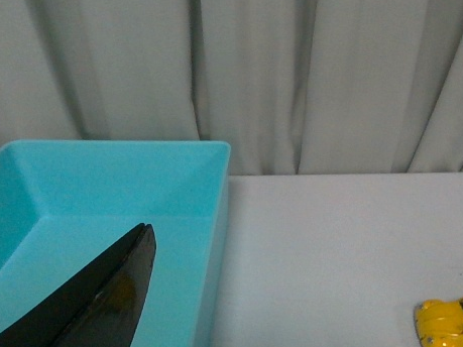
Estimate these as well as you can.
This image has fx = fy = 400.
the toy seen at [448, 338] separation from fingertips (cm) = 28.7
